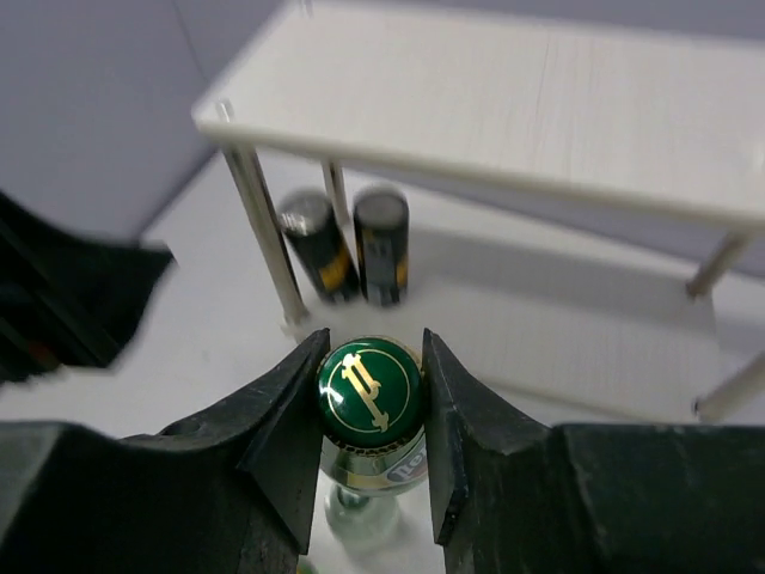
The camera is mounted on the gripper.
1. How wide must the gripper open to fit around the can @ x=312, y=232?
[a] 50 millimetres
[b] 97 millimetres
a
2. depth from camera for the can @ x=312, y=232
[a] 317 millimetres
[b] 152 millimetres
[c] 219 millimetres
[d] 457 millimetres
d
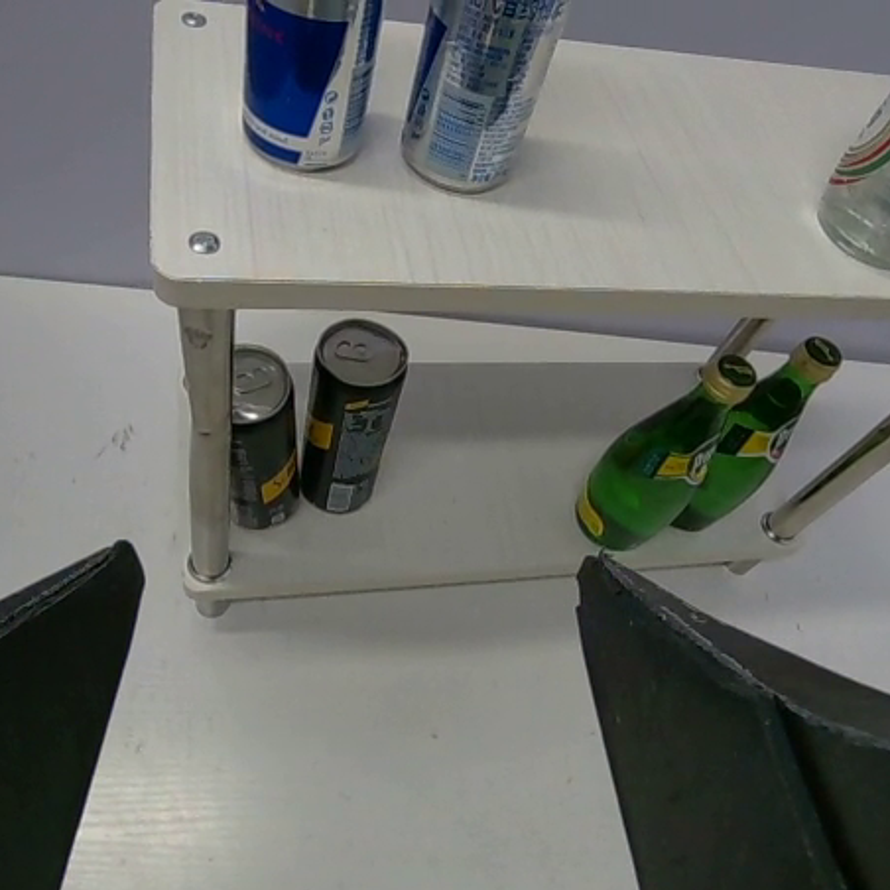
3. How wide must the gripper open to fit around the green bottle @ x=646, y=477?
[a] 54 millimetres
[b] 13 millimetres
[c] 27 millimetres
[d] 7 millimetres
a
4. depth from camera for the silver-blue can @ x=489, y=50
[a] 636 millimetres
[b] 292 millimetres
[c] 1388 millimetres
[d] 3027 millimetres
b
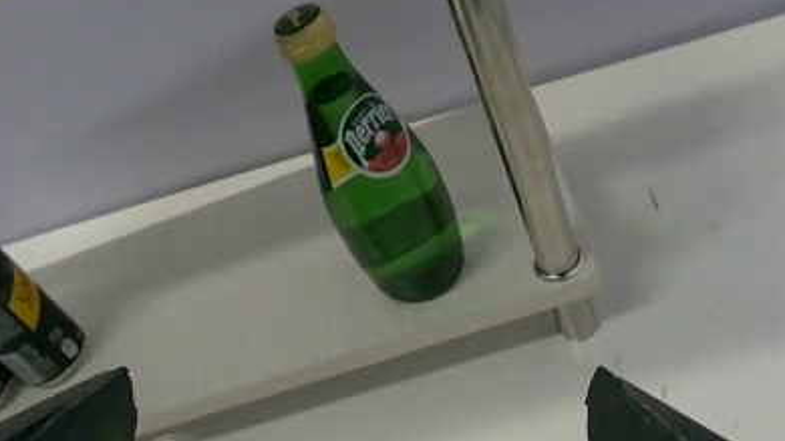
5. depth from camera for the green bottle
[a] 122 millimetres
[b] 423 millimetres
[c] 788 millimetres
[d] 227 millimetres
b
